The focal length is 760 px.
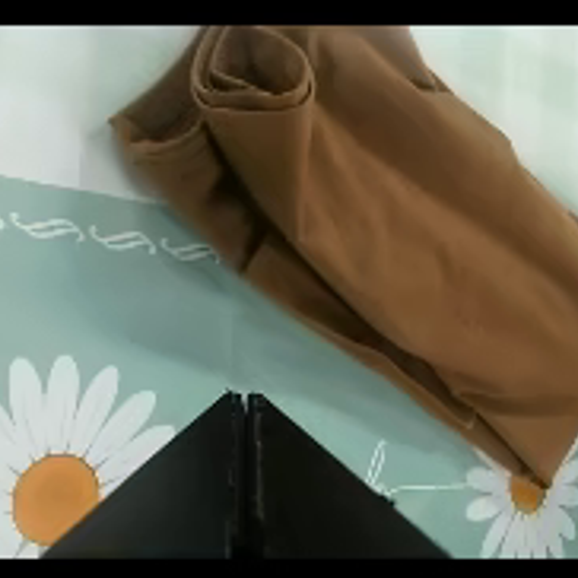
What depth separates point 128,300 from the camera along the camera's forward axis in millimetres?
340

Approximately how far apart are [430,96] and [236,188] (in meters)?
0.12

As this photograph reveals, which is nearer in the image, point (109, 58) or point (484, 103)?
point (109, 58)

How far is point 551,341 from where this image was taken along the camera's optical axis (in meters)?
0.47

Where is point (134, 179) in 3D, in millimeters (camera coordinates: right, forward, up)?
(-70, 346, 50)

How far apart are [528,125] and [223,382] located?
284 millimetres

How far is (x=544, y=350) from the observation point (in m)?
0.46

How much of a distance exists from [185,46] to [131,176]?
7.2 cm

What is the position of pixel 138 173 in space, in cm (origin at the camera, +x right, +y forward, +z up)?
(-6.9, 34.7, 5.3)

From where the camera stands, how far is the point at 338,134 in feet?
1.28

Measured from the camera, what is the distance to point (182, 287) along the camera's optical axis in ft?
1.17

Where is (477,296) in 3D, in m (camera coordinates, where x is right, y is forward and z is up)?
(0.106, 0.432, -0.005)

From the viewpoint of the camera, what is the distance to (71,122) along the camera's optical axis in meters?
0.33

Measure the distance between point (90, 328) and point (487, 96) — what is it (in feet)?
0.98

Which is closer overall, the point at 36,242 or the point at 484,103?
the point at 36,242

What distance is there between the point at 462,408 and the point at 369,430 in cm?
6.6

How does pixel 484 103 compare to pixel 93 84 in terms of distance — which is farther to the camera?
pixel 484 103

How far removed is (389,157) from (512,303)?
117mm

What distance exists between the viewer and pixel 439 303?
1.371 feet

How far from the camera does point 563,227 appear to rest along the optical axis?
0.46 m

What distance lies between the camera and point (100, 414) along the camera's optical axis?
1.074 ft
